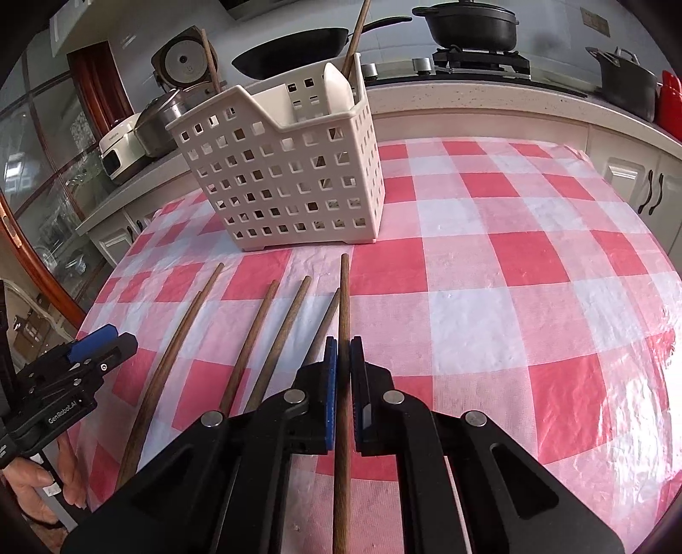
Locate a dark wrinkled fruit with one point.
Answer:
I can't tell, because I don't see any dark wrinkled fruit.
Locate the basket and estimate the distance from the camera (centimeters).
Answer:
(290, 179), 17.8 cm
How far from the camera would you say the spot at pixel (474, 238) is? Reply in plain English.
Answer:
Estimated at 18.9 cm.
Depth comparison between the spot at pixel (177, 238) and the spot at pixel (331, 190): which is farther? Reply in plain English.
Answer:
The spot at pixel (177, 238) is more distant.
